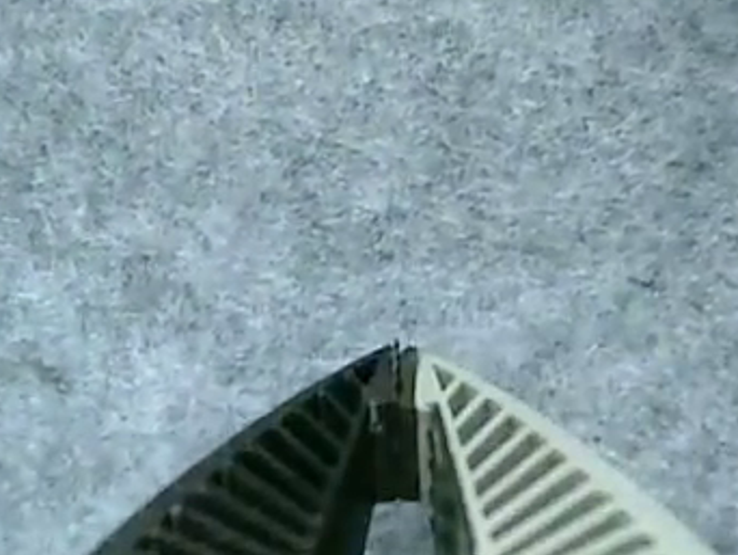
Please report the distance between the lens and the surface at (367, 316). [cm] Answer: approximately 13.7 cm
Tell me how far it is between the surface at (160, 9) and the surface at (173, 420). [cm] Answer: approximately 5.8 cm
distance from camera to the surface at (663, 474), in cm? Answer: approximately 13.2 cm
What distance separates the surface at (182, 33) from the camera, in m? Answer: approximately 0.140 m
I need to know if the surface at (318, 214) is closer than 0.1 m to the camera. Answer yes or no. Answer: no
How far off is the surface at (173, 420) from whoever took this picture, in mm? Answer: approximately 142 mm
